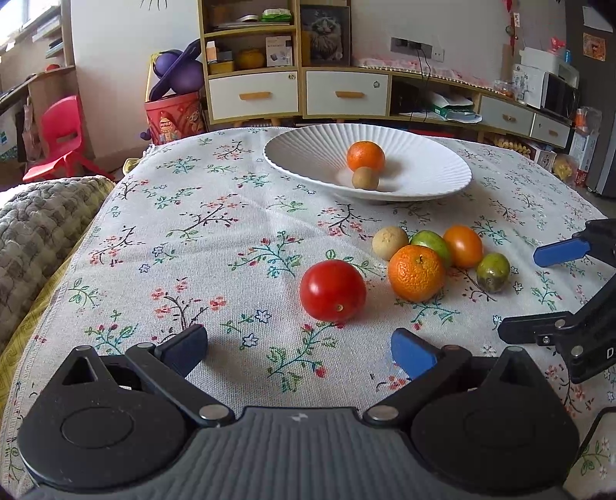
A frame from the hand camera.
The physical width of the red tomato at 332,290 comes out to 3.7 cm.
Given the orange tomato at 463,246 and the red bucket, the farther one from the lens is the red bucket.
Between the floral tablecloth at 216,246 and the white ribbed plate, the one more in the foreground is the floral tablecloth.
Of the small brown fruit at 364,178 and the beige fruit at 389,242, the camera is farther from the small brown fruit.
